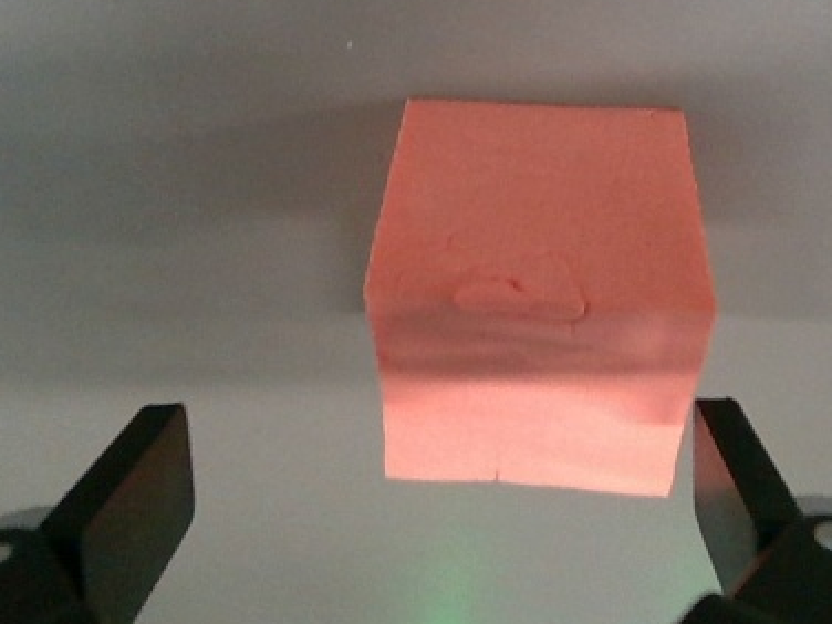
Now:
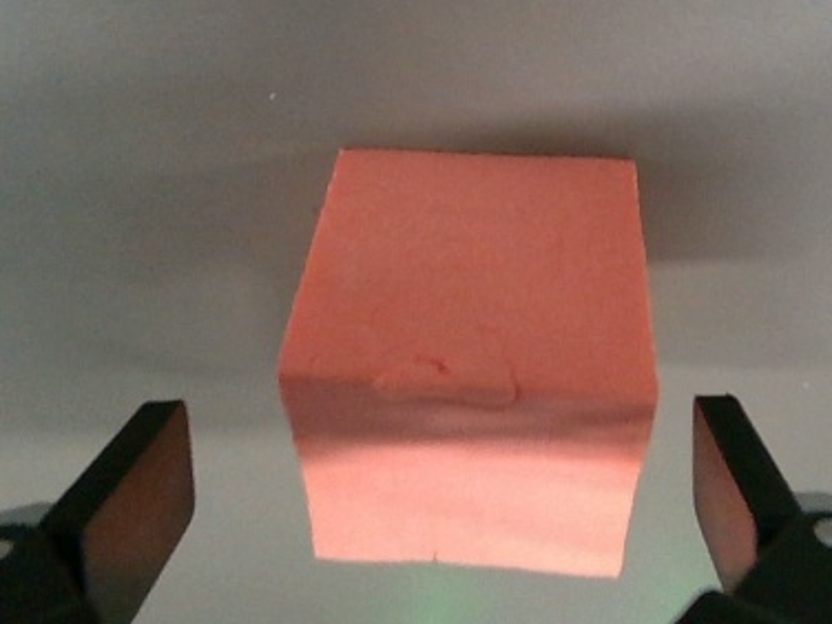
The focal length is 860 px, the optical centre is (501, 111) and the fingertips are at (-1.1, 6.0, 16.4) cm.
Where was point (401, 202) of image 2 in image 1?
[469, 145]
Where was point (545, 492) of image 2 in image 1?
[606, 409]
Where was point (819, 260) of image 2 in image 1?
out of view
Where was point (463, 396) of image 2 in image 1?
[537, 311]
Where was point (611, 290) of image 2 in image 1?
[668, 221]
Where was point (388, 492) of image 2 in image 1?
[459, 409]
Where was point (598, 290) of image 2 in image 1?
[656, 220]
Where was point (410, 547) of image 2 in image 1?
[475, 467]
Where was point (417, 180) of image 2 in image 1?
[481, 127]
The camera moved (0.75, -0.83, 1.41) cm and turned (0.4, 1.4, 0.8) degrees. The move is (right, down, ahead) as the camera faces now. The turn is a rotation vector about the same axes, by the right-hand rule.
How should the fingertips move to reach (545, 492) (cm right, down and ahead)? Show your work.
Same point in image 1: (606, 409)
Lens distortion: small
With the camera's turn undone = (606, 409) rotated by (-0.4, -1.4, -0.8) degrees = (589, 414)
Parallax in y = 414 - 492 = -78 px
Pixels from centre = 414 - 111 = 303 px
Depth = (focal length * move down - pixels from centre * move ahead) / parallax = (860 * (-0.83) - 303 * 1.41) / (-78) = (-713.8 - 427.23) / (-78) = -1141.03 / (-78) = 14.6 cm
Right of the camera = (x - centre x) * depth / focal length = (545 - 501) * 14.6 / 860 = 0.7 cm
Down from the camera = (y - centre y) * depth / focal length = (492 - 111) * 14.6 / 860 = 6.5 cm
Offset = (right, down, depth) - fingertips = (0.7, 6.5, 14.6) - (-1.1, 6.0, 16.4) = (1.8, 0.5, -1.8) cm
Between the fingers? yes
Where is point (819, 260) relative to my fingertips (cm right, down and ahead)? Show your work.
Same point in image 1: out of view, so can't triangulate
Depth ~ 19.0 cm
Right of the camera = (x - centre x) * depth / focal length = (819 - 501) * 19.0 / 860 = 7.0 cm
Down from the camera = (y - centre y) * depth / focal length = (260 - 111) * 19.0 / 860 = 3.3 cm
Offset = (right, down, depth) - fingertips = (7.0, 3.3, 19.0) - (-1.1, 6.0, 16.4) = (8.1, -2.7, 2.6) cm
Between the fingers? no
